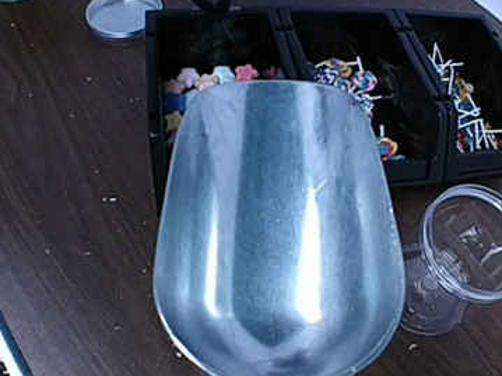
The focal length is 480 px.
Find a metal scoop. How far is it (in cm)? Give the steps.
Location: (278, 276)
Endpoints: (155, 271), (401, 306)
Span in pixels = √((401 - 155)² + (306 - 271)²) = 248 px
Actual span ≈ 5.6 cm
Distance from the camera = focal length × actual span / span in pixels = 480 × 5.6 / 248 = 10.8 cm
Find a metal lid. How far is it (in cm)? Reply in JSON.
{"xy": [115, 14], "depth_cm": 50.1}
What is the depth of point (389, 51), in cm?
45.0
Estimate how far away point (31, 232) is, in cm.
34.7
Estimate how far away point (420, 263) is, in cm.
38.2
